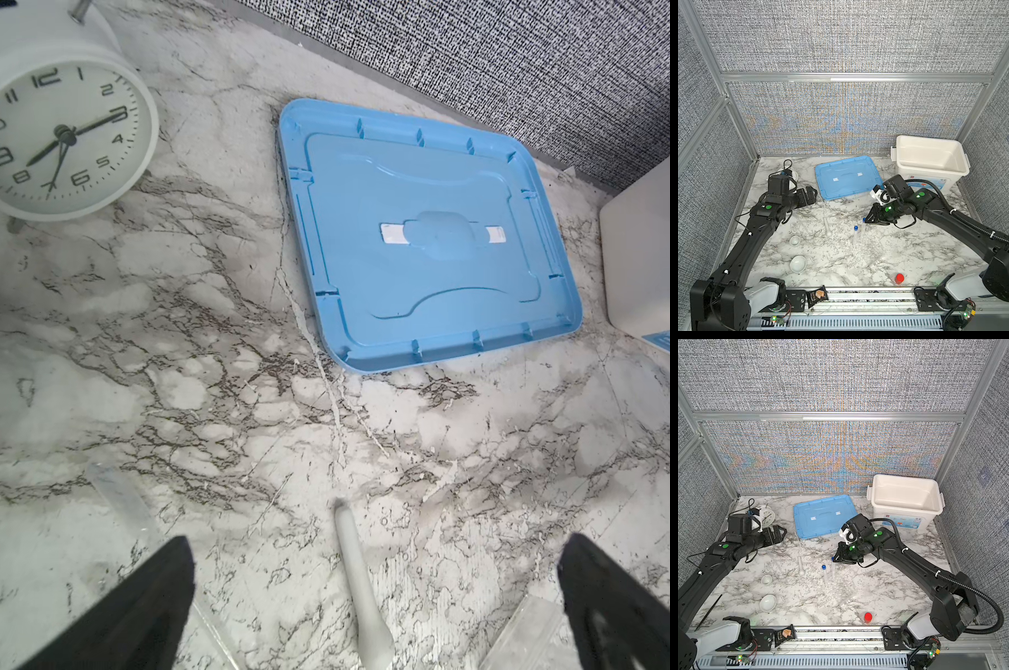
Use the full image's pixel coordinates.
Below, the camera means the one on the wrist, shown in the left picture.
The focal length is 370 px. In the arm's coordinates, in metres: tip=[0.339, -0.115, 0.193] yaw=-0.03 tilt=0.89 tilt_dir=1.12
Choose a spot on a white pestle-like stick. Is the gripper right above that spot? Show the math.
White pestle-like stick: pixel (360, 574)
Spot straight below the gripper: (246, 510)
Error right in the image ≈ 0.080 m
Error up in the image ≈ -0.041 m
Image right, in the arm's axes = (cos(yaw), sin(yaw)) = (cos(-0.03), sin(-0.03)) = (1.000, -0.030)
Image up, in the arm's axes = (-sin(yaw), cos(yaw)) = (0.030, 1.000)
Move = error right * image right + error up * image up = 0.080 * (1.000, -0.030) + (-0.041) * (0.030, 1.000) = (0.079, -0.043) m
Target = tip + move = (0.339, -0.115) + (0.079, -0.043) = (0.418, -0.158) m
Length of the move = sqrt(0.079^2 + (-0.043)^2) = 0.090 m
Lined up (within 0.02 m)? 0.090 >= 0.02, so no
